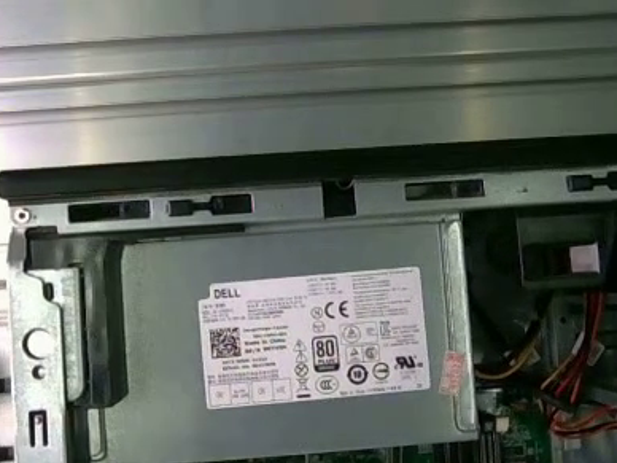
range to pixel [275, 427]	8 in
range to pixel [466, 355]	9 in
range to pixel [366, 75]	15 in
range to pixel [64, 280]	8 in
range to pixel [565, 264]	9 in
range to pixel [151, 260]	8 in
